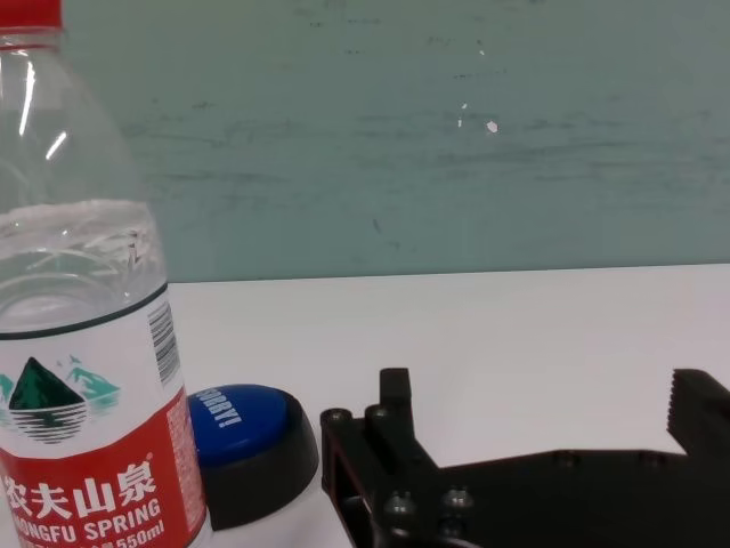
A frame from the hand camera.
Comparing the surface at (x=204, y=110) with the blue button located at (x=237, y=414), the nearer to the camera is the blue button located at (x=237, y=414).
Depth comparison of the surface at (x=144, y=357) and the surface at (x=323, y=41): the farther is the surface at (x=323, y=41).
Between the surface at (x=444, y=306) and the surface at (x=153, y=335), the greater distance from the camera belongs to the surface at (x=444, y=306).
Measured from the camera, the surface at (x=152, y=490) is 0.227 m away.
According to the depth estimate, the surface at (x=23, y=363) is 0.198 m from the camera.
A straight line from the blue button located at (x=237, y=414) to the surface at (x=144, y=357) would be 0.110 m long.
